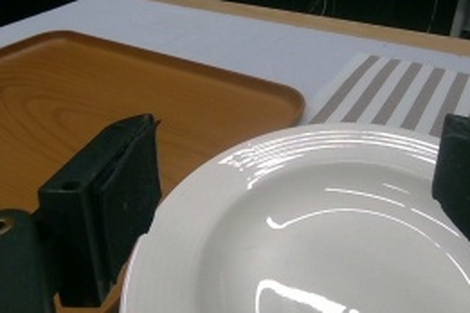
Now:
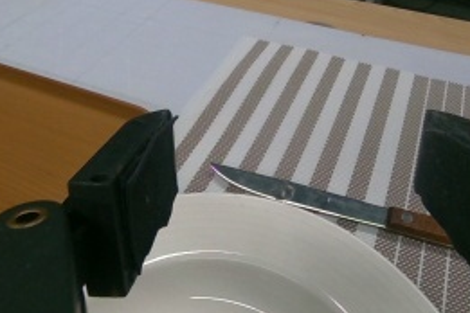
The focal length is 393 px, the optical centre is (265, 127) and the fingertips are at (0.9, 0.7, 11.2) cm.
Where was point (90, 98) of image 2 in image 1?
[254, 82]
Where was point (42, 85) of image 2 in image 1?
[216, 74]
